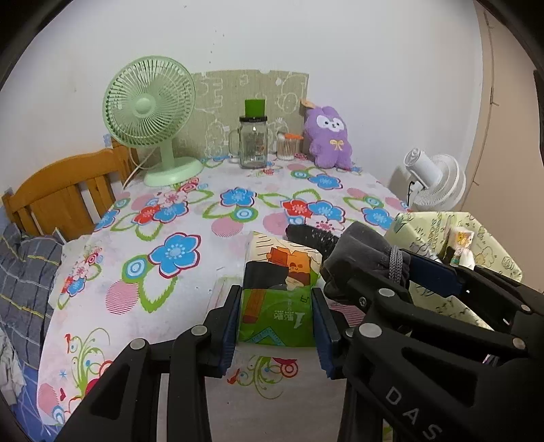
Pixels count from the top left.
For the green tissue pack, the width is 1.4 inches.
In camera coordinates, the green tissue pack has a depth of 4.0 inches.
